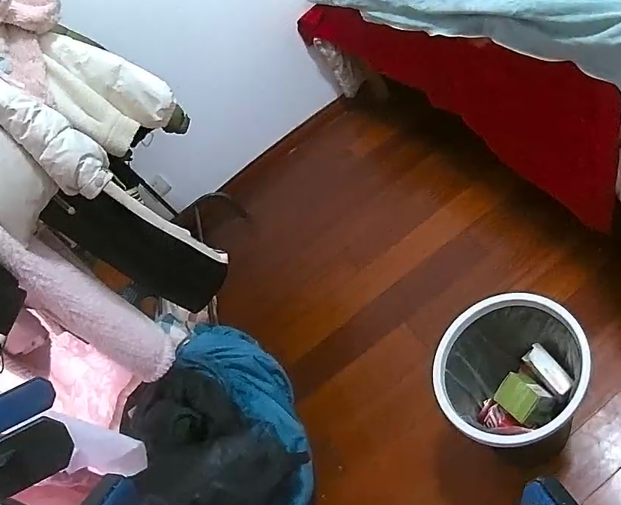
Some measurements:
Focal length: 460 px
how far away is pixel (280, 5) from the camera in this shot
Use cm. 167.5 cm
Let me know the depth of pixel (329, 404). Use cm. 107.3 cm
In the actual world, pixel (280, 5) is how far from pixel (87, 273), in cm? 137.1 cm
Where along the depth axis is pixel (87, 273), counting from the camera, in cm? 82.1 cm
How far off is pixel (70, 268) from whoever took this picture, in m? 0.777 m
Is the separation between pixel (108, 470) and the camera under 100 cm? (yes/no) Yes
